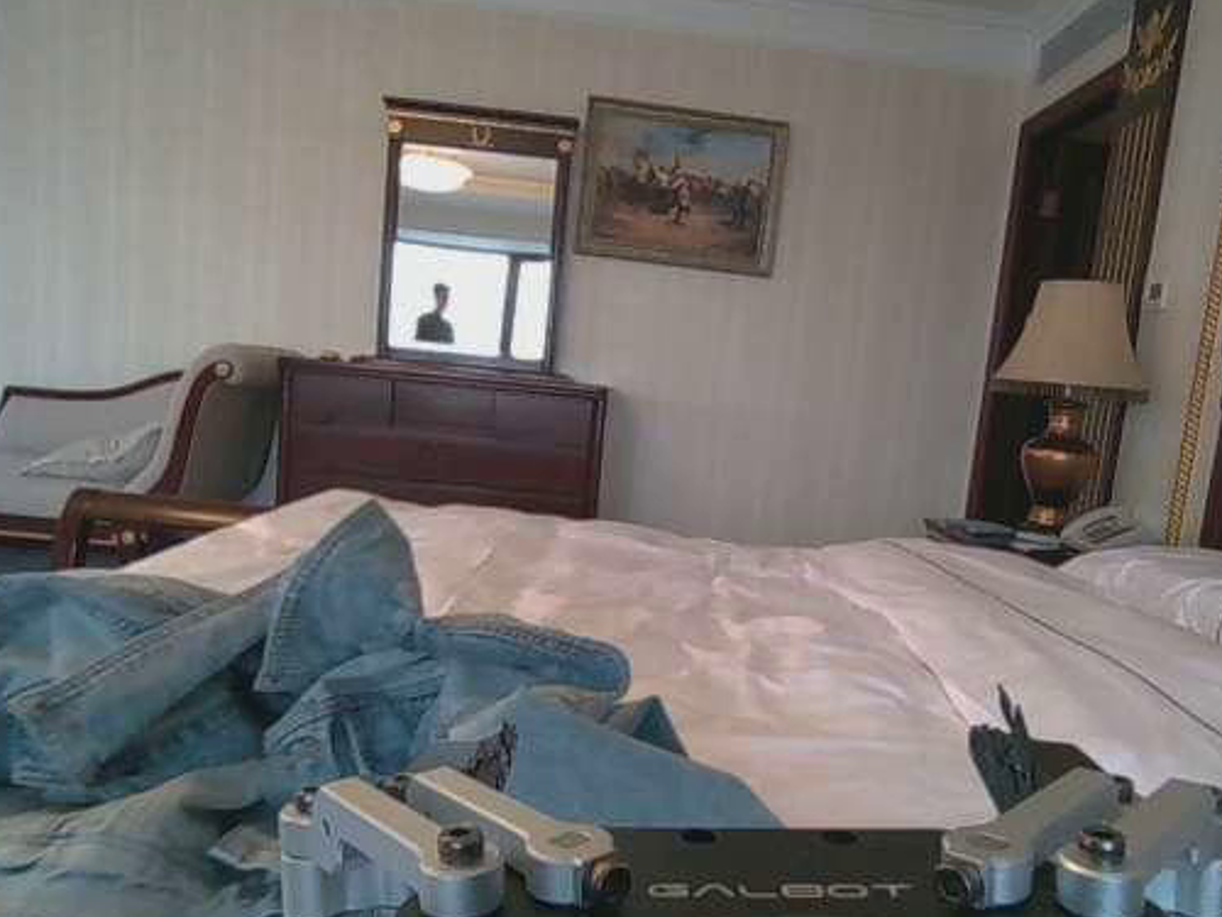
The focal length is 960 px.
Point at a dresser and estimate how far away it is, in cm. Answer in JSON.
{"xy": [399, 431], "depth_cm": 343.3}
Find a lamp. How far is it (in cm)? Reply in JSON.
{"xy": [1071, 346], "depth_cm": 264.3}
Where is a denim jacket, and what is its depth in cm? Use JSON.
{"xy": [128, 725], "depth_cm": 58.8}
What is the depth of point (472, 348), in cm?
385.6
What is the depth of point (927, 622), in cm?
129.4
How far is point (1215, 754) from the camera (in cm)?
82.8
